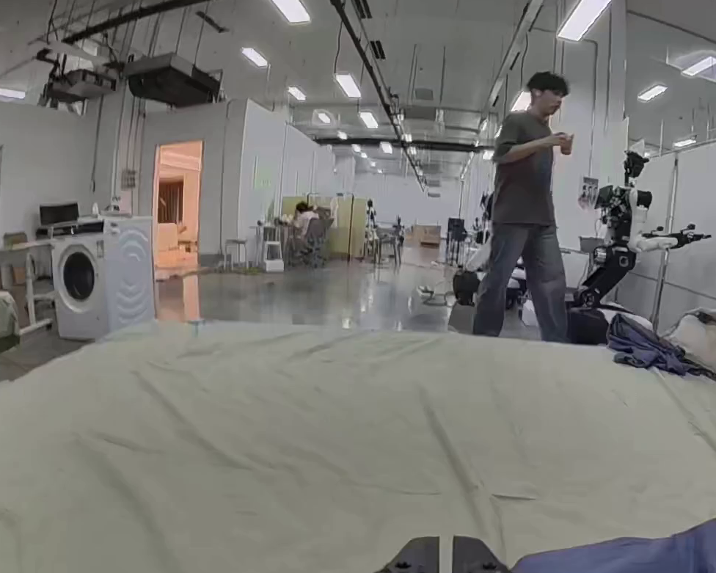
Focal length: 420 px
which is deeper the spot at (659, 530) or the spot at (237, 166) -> The spot at (237, 166) is deeper.
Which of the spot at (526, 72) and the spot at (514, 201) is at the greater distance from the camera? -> The farther one is the spot at (526, 72).
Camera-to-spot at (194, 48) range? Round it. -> The spot at (194, 48) sits about 22ft away.
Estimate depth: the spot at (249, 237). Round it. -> I'd estimate 23ft.
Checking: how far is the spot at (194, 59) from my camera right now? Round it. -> 22ft from the camera.
